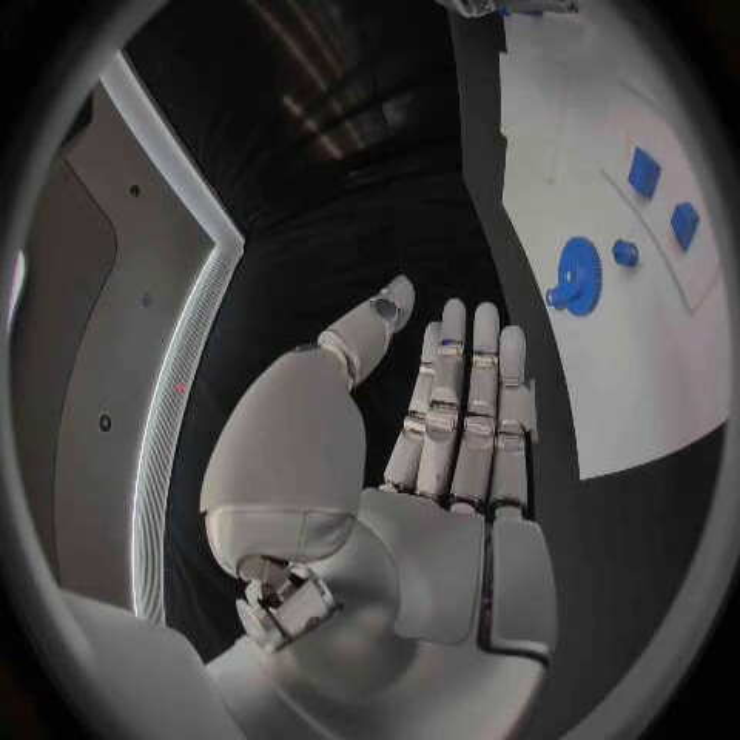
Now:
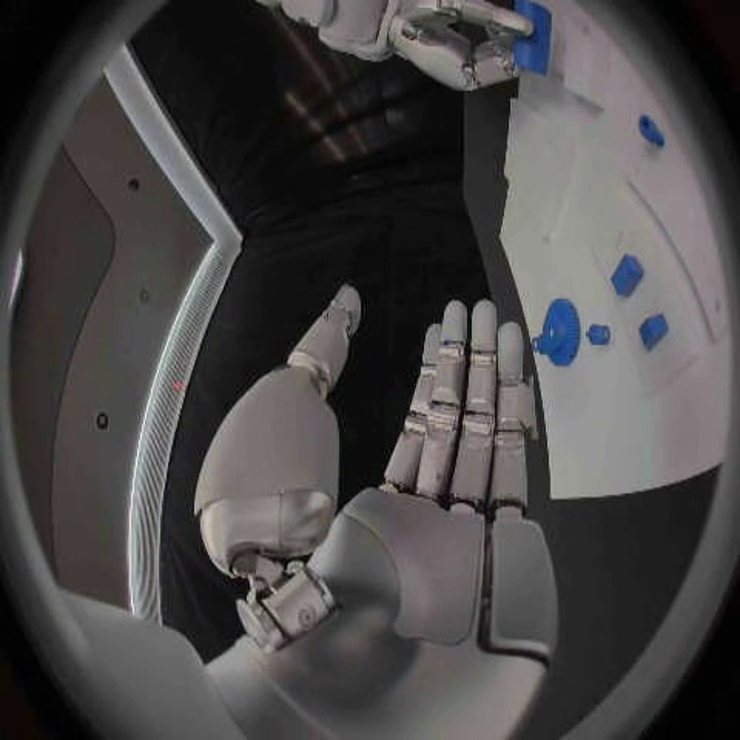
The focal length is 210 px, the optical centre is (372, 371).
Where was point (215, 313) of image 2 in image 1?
[218, 316]
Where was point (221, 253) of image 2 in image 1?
[223, 256]
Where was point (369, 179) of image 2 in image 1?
[368, 174]
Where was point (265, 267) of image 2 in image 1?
[267, 267]
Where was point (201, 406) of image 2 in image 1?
[204, 408]
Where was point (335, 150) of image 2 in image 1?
[332, 148]
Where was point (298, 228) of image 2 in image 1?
[299, 227]
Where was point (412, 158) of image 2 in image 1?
[411, 149]
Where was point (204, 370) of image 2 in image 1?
[207, 373]
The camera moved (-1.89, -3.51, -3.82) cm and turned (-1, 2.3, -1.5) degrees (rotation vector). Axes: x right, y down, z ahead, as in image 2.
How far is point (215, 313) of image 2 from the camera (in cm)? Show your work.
Match in image 1: (218, 316)
Lens distortion: too large to triangulate
Estimated depth ~ 125.9 cm
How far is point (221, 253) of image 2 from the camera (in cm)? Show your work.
Match in image 1: (223, 256)
Lens distortion: too large to triangulate
Estimated depth ~ 127.0 cm
